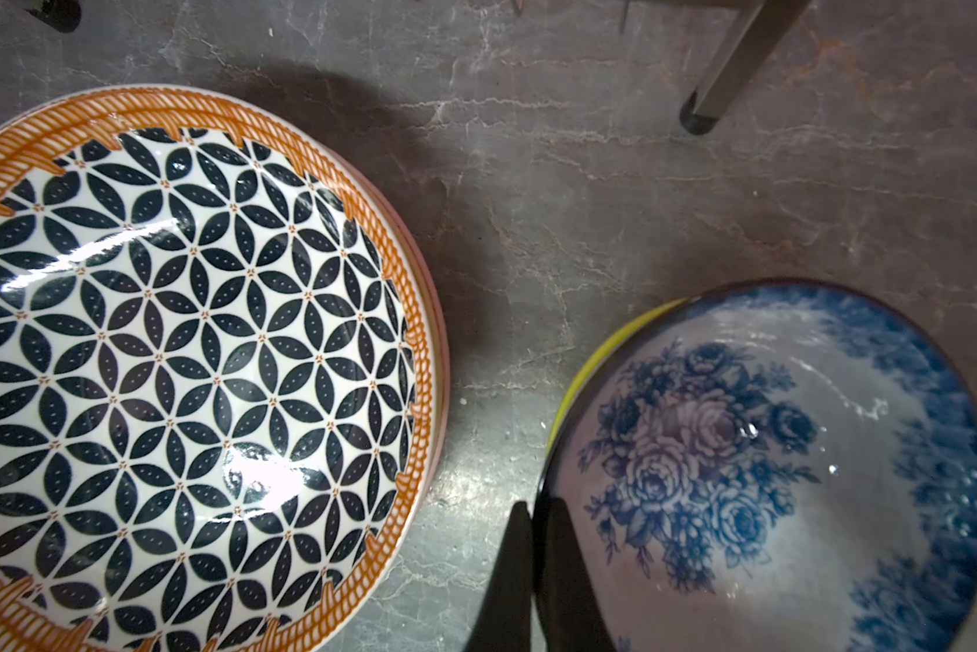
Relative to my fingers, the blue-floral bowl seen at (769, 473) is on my right.
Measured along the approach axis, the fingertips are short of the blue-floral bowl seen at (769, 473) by 3.0 centimetres.
